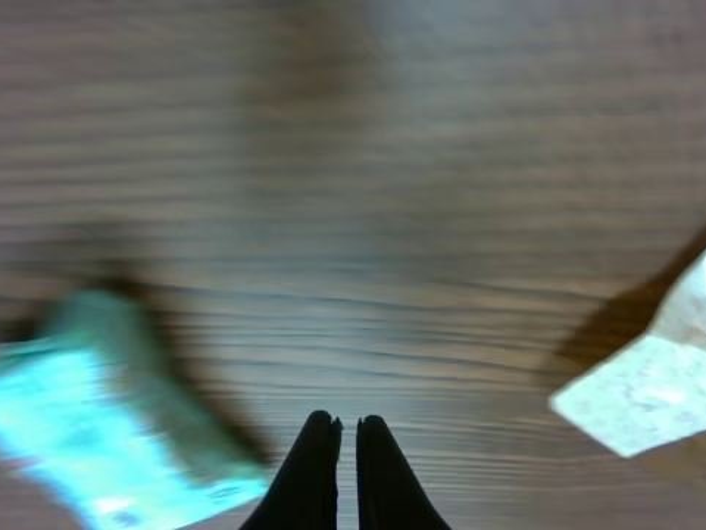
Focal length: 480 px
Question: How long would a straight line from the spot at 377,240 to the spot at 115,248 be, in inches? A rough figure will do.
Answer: Estimated: 3 in.

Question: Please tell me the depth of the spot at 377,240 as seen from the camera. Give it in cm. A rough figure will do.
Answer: Looks like 16 cm.

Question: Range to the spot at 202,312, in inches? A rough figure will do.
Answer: 7 in.

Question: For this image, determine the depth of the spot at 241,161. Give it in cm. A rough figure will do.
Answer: It's 15 cm away.

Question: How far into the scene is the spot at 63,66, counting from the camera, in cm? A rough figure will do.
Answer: It's about 13 cm away.

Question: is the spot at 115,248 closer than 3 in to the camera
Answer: nope

